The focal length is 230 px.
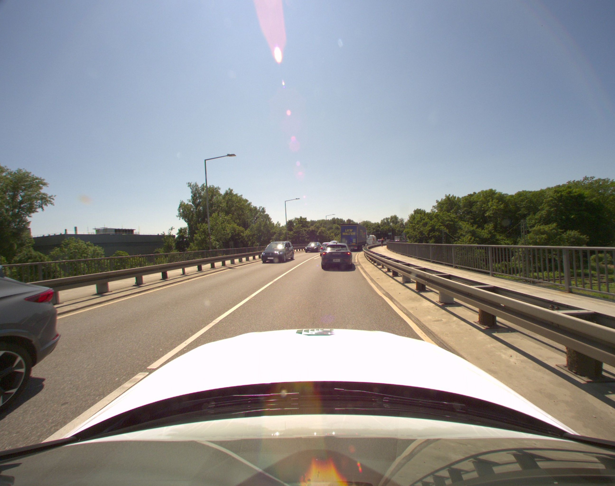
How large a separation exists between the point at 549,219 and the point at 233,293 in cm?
8708

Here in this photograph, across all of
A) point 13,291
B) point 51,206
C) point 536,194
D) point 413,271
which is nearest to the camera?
point 13,291

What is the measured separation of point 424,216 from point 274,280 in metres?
74.2

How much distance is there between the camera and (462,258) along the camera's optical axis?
357 inches

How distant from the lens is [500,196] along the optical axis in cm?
7323

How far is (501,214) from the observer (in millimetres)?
72225

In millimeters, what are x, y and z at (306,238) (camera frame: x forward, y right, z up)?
(61934, -1332, 803)

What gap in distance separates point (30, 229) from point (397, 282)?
353ft

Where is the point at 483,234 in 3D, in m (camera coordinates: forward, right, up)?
(64.10, 47.95, 1.91)

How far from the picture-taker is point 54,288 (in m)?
2.67

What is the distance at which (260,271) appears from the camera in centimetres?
1255

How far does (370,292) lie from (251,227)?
67.2 meters

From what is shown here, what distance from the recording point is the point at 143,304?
612cm

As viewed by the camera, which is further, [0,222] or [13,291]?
[0,222]

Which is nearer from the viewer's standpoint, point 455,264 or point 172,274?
point 455,264

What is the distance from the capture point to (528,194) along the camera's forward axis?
7126 centimetres

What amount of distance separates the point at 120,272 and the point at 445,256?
41.6 feet

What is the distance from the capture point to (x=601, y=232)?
5892 cm

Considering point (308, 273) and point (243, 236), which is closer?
point (308, 273)

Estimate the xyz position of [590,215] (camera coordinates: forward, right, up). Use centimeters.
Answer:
(5855, 7090, 652)

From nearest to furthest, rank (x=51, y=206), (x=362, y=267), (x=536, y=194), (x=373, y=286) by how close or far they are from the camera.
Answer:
(x=373, y=286)
(x=362, y=267)
(x=536, y=194)
(x=51, y=206)

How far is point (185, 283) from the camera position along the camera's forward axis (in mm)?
9320

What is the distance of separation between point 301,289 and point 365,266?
6.32m
